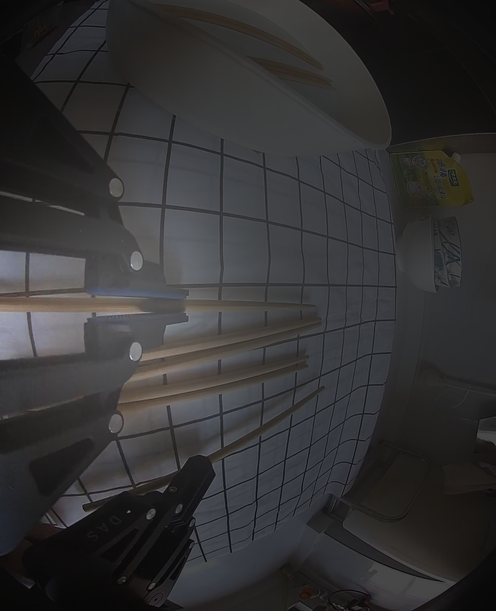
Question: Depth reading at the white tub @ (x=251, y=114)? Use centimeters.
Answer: 9.3 cm.

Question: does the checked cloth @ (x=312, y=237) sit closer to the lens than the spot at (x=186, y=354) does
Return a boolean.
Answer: False

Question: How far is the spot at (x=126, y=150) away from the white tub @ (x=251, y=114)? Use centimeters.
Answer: 7.5 cm.

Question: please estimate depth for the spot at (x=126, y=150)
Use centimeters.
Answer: 10.5 cm.

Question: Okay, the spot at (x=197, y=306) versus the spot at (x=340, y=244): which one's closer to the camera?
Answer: The spot at (x=197, y=306).

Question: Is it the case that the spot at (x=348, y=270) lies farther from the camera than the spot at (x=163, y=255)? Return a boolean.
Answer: True

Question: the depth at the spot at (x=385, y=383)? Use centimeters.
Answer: 28.7 cm.

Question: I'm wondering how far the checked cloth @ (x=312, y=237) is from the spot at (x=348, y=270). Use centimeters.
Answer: 7.1 cm.

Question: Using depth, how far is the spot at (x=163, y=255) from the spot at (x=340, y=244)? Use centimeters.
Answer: 18.1 cm.

